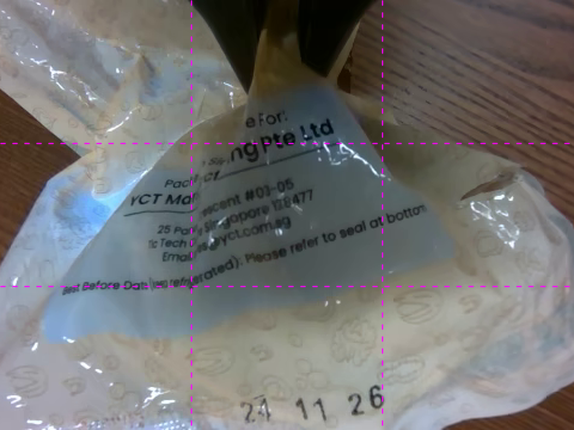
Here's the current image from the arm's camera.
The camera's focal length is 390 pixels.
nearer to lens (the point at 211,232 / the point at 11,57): the point at 211,232
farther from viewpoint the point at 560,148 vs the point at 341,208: the point at 560,148
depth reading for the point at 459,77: 177 mm
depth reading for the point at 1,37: 192 mm
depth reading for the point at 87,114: 187 mm
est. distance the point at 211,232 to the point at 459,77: 140 mm
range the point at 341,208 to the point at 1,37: 200 mm
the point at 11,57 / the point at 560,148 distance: 269 mm
